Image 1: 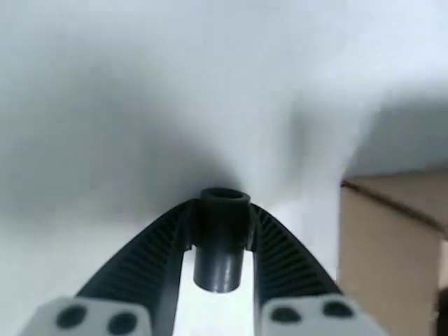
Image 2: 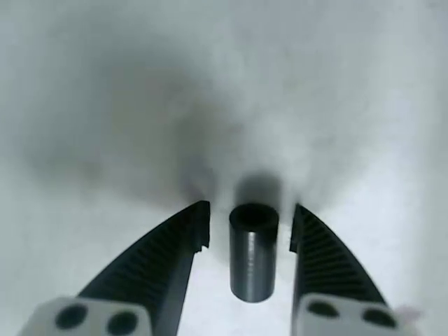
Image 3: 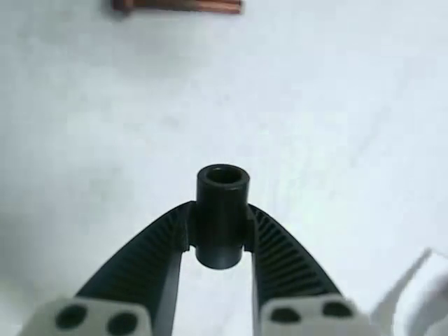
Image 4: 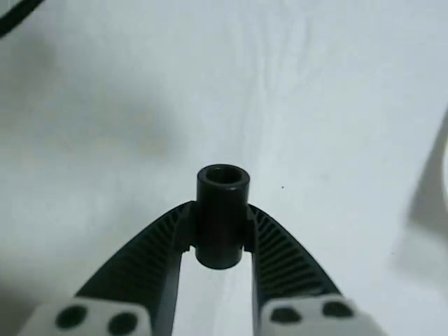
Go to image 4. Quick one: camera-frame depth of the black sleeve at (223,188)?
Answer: about 11.5 centimeters
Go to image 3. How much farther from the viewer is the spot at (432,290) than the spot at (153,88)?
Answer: about 4.8 centimeters
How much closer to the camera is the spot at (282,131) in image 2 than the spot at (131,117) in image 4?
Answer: 2.9 centimeters
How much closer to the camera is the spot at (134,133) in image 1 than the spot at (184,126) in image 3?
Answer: 6.0 centimeters
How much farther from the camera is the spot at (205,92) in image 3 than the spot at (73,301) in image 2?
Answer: 12.1 centimeters
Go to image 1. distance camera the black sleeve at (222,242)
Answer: about 12.9 centimeters
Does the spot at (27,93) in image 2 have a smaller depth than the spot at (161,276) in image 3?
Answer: no
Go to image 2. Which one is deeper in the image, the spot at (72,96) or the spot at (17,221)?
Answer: the spot at (17,221)
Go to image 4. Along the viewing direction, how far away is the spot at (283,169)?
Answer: about 17.5 centimeters
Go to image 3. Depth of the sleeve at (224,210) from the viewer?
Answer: about 11.9 centimeters
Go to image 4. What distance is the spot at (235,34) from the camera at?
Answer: about 15.8 centimeters
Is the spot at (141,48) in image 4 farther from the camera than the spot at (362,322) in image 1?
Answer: yes
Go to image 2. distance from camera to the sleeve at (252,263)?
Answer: about 12.9 centimeters
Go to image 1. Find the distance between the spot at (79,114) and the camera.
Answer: about 13.6 centimeters
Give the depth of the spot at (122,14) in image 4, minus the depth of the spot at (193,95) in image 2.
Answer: 2.4 centimeters
